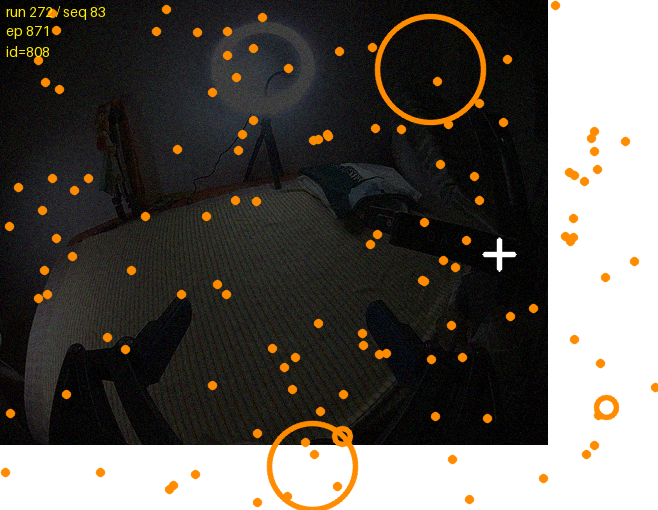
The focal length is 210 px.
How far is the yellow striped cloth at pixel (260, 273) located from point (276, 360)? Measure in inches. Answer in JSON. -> {"result_in": 5.5}
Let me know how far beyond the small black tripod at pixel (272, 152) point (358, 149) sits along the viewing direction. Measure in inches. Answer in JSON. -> {"result_in": 7.5}
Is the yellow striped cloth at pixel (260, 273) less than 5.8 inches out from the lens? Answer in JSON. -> {"result": false}
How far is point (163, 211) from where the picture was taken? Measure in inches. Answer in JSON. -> {"result_in": 19.5}
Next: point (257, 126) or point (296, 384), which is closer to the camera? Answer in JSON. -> {"result": "point (296, 384)"}
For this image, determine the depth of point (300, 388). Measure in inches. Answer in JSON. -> {"result_in": 7.1}
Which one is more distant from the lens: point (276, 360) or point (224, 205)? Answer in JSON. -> {"result": "point (224, 205)"}
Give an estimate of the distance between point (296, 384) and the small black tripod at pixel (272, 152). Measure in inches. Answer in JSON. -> {"result_in": 20.8}
